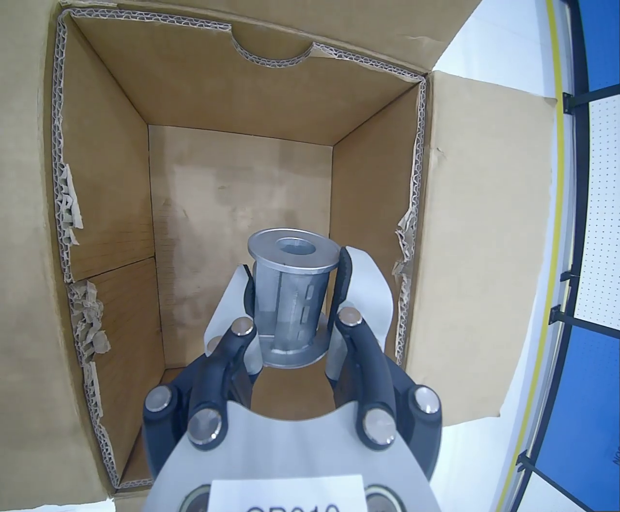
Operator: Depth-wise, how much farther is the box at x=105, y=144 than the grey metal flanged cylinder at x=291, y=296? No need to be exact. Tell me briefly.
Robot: About 56mm further away.
